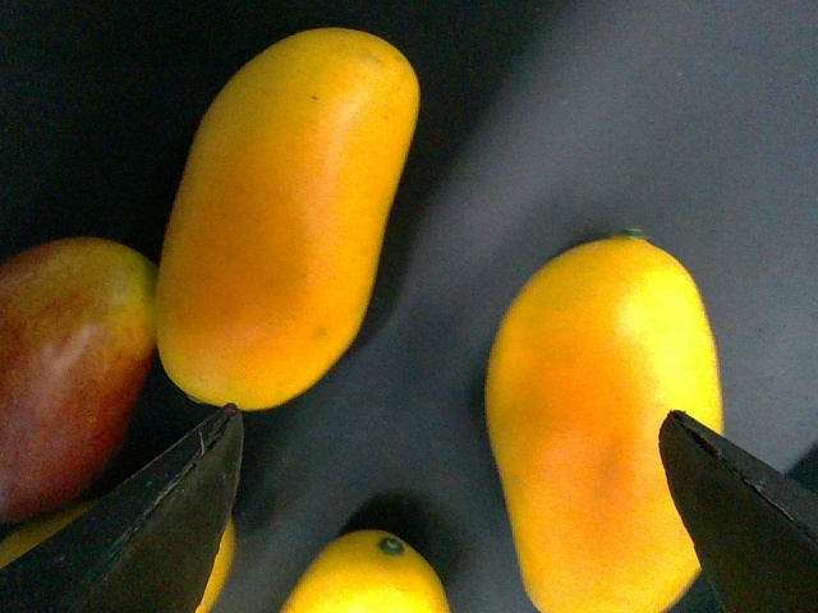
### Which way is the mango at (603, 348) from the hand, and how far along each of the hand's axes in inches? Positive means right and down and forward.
[1.5, -0.1, 1.0]

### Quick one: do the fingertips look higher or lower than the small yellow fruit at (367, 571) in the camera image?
higher

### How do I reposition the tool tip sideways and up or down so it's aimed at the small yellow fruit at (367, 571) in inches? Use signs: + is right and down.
[-0.8, 3.1]

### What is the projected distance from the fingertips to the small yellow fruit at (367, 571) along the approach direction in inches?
0.8

